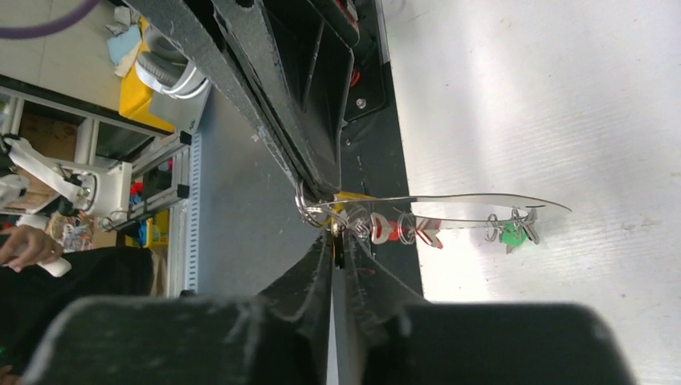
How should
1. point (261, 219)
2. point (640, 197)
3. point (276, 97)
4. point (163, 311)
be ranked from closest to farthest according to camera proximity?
point (163, 311) < point (276, 97) < point (640, 197) < point (261, 219)

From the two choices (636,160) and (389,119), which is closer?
(636,160)

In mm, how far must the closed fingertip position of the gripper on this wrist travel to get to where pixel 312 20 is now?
100

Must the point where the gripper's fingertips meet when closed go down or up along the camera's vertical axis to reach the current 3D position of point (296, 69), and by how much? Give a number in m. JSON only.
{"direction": "up", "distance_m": 0.074}

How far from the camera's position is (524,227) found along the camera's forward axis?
0.33 m

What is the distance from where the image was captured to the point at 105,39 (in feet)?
7.59

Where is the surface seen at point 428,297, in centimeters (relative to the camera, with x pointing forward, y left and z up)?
(37.5, -9.5, -11.0)

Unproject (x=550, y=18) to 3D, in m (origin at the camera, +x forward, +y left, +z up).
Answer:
(0.345, -0.211, 0.179)

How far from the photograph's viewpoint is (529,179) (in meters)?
0.33

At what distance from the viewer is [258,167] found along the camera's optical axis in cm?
59.7

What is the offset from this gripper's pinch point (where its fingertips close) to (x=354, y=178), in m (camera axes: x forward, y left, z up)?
(0.315, -0.019, 0.040)

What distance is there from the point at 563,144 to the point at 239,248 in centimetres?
48.8

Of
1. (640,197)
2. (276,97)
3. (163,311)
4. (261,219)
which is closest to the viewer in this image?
(163,311)

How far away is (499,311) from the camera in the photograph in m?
0.03

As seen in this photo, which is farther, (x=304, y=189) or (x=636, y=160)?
(x=636, y=160)

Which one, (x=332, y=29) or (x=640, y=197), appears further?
(x=640, y=197)

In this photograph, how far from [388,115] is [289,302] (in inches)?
15.76

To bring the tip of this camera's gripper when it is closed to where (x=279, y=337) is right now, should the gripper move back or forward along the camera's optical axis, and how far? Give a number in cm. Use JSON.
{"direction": "back", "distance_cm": 11.3}

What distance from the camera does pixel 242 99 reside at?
14.3cm

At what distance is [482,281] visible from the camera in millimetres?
344

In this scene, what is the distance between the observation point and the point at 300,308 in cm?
6.9

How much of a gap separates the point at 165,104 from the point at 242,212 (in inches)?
17.16

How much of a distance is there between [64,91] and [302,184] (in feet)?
8.69

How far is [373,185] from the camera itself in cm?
44.3

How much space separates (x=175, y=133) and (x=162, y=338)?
0.83 m

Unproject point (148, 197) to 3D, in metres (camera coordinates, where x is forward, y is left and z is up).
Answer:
(0.846, 0.471, -0.006)

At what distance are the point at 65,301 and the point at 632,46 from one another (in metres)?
1.10
